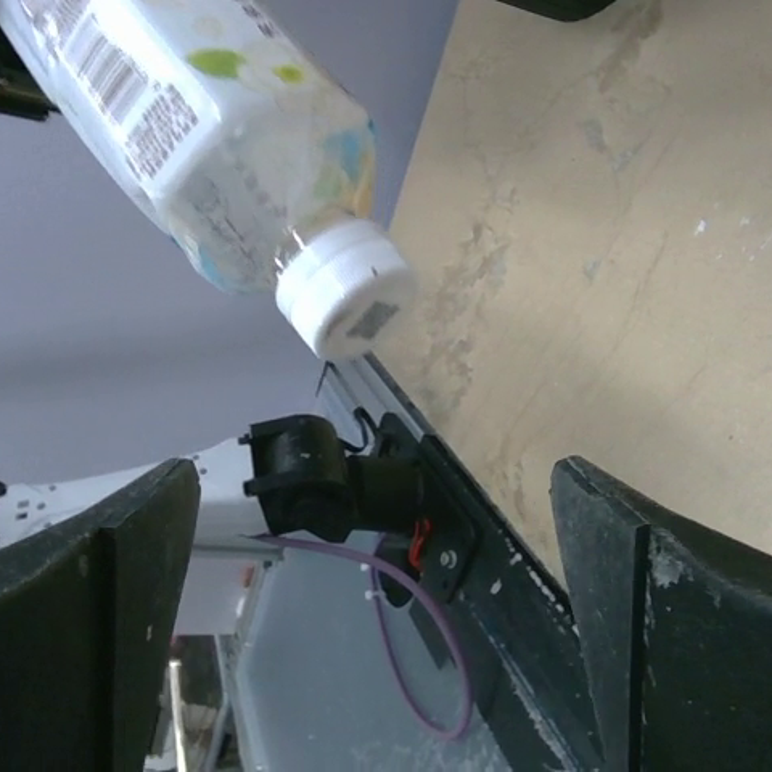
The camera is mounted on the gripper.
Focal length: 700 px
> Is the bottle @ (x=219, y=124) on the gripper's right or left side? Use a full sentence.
Horizontally, the bottle @ (x=219, y=124) is offset from the gripper to the left.
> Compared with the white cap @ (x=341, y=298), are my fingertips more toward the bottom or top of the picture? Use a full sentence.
The fingertips are nearer the bottom of the picture than the white cap @ (x=341, y=298).
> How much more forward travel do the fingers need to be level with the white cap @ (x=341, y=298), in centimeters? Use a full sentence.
In the gripper's forward direction, the gap from the tips to the white cap @ (x=341, y=298) measures 2.4 cm.
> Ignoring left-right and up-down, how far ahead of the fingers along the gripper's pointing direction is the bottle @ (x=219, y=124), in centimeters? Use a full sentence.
Projected onto the approach axis, the distance from the fingertips to the bottle @ (x=219, y=124) comes to 6.6 cm.
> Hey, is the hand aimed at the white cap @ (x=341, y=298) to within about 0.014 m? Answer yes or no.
no
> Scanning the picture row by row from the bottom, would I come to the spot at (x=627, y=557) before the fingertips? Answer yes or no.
Yes.
